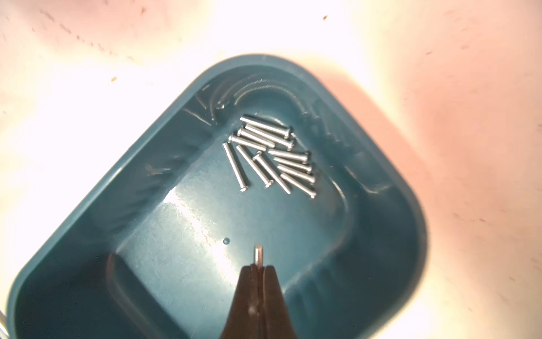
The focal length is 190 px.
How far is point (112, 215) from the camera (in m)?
0.140
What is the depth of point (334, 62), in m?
0.160
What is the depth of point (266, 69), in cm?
11.0
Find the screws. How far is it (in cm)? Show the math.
Position in the image: (272, 152)
Edge pixels: (269, 149), (308, 158)
Size in pixels = √((308 - 269)² + (158 - 149)²) = 40 px
Actual size ≈ 3.4 cm
Depth = focal length × actual size / size in pixels = 190 × 3.4 / 40 = 16.1 cm
